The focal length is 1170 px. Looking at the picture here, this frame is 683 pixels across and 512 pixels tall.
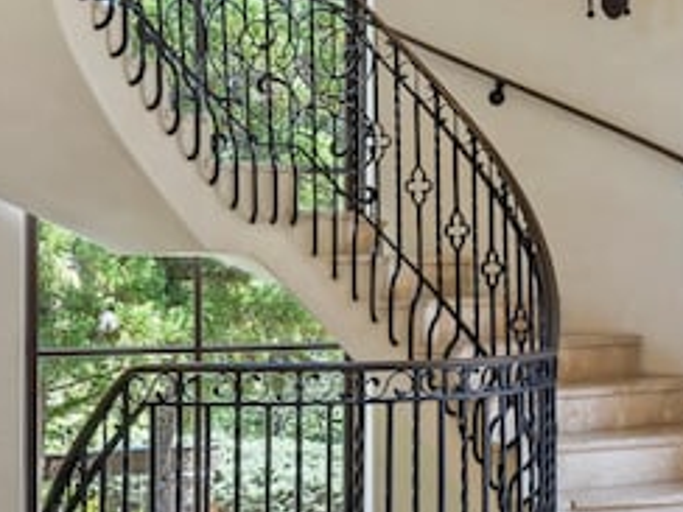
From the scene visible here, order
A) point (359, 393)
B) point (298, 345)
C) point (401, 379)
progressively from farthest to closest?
point (298, 345) > point (401, 379) > point (359, 393)

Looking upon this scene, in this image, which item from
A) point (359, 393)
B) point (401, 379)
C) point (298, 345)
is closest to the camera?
point (359, 393)

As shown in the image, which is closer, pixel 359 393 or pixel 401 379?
pixel 359 393

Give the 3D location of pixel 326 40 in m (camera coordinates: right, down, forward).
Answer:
(-0.07, -1.08, 5.94)

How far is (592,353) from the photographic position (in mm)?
4886

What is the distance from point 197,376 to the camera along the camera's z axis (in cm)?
311

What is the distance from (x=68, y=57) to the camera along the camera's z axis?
4225 millimetres

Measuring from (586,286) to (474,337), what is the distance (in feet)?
5.40

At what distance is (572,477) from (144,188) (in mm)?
2004

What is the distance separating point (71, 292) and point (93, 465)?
3252 millimetres

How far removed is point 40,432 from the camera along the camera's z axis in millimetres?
6025

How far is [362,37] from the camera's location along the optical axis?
4773 mm

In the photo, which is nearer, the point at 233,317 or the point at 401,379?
the point at 401,379

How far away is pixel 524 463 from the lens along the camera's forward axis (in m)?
3.46

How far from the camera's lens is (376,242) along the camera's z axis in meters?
4.52

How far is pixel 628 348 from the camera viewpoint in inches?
196

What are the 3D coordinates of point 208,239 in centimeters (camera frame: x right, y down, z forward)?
(-50, -6, 459)

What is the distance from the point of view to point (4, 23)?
4217mm

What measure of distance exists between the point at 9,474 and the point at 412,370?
3320 mm

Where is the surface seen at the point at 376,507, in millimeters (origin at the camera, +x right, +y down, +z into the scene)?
(187, 1308, 6083)

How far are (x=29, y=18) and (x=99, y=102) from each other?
1.23 feet

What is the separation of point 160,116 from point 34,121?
51 cm
